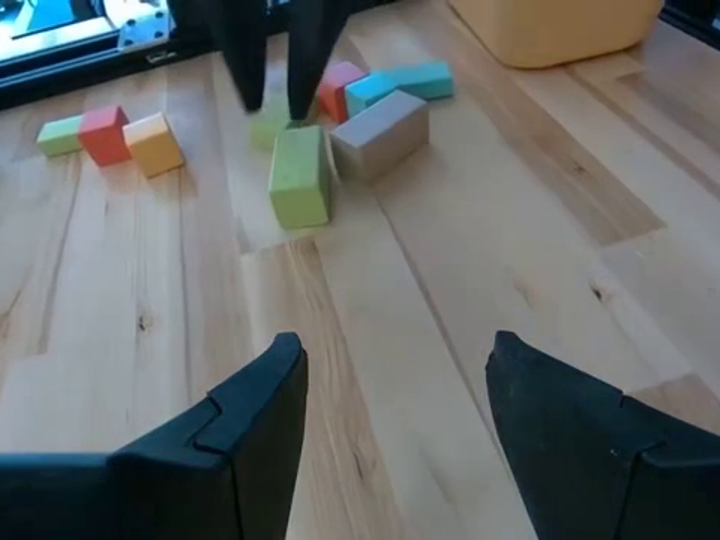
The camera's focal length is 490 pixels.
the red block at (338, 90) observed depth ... 34cm.
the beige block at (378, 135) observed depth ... 30cm.
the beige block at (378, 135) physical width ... 4cm.
